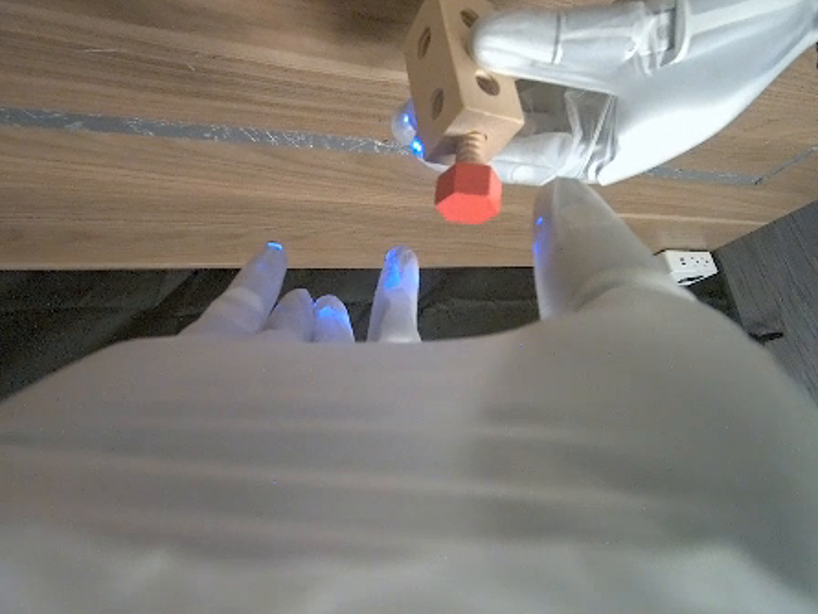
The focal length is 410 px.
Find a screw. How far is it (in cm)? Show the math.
Position in the image: (467, 184)
Opposite edges: (440, 178), (497, 178)
Size in pixels = 497 - 440 = 57 px
Actual size: about 2.1 cm
Distance = focal length * actual size / size in pixels = 410 * 2.1 / 57 = 15.1 cm
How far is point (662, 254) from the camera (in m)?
0.799
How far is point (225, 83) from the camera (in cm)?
31.6
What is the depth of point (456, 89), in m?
0.155
